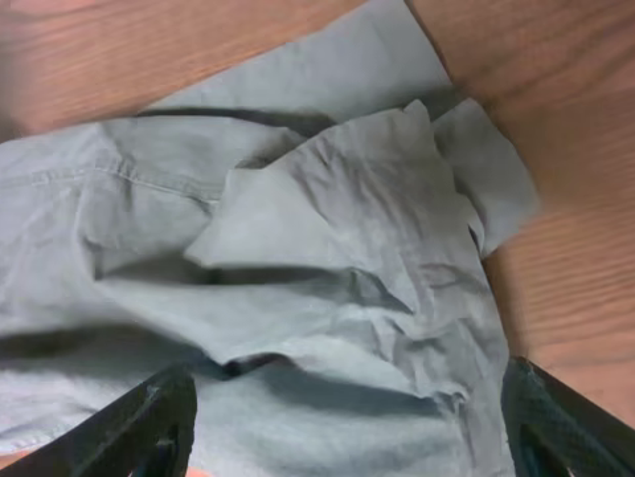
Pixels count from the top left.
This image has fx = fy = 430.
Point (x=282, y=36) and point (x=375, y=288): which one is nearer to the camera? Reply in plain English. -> Point (x=375, y=288) is closer.
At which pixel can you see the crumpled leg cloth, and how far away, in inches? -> (x=322, y=252), 10.3 in
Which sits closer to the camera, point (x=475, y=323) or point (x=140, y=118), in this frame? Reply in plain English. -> Point (x=475, y=323), by the look of it.
